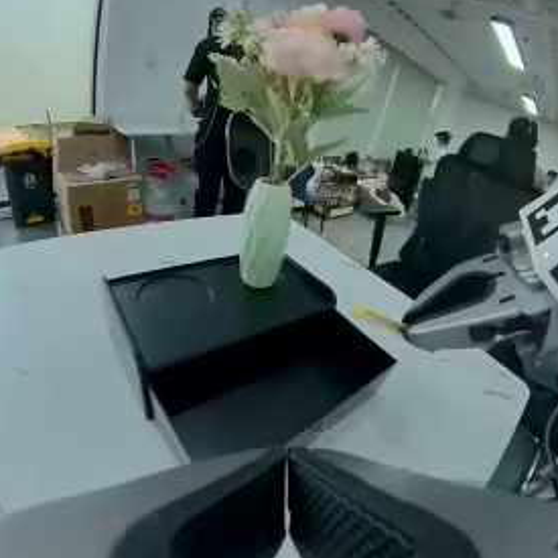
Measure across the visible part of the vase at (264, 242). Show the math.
True size ≈ 12.6 cm
Edges: (260, 288), (271, 183)
Apparent size = √((271 - 260)² + (288 - 183)²) = 106 px
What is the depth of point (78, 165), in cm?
173.8
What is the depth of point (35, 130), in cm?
183.0
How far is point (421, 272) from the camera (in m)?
1.404
